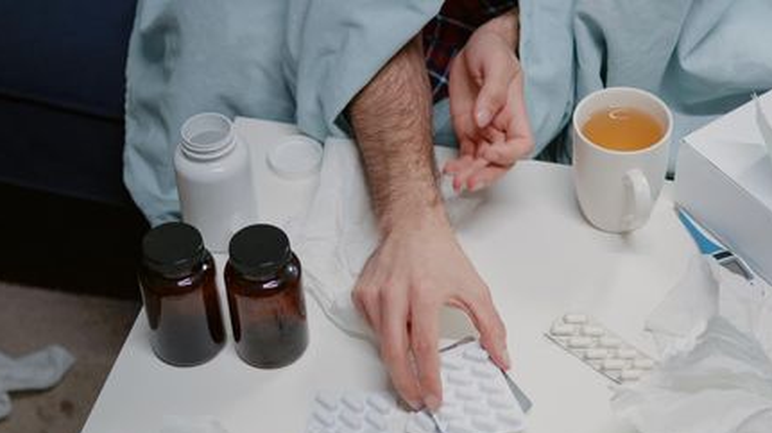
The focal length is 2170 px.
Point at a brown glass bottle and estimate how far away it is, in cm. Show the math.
Location: (180, 296)
Endpoints: (167, 224), (194, 364)
Apparent size = √((194 - 167)² + (364 - 224)²) = 143 px
Physical size ≈ 10.1 cm
Depth = focal length · physical size / apparent size = 2170 · 10.1 / 143 = 153.3 cm
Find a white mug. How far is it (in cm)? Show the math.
Location: (618, 170)
Endpoints: (613, 231), (624, 88)
Apparent size = √((624 - 613)² + (231 - 88)²) = 143 px
Physical size ≈ 10.9 cm
Depth = focal length · physical size / apparent size = 2170 · 10.9 / 143 = 165.4 cm
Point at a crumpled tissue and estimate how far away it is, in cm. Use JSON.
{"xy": [724, 403], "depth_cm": 148.8}
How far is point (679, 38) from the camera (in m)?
1.78
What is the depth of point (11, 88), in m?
1.92
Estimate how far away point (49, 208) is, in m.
2.01
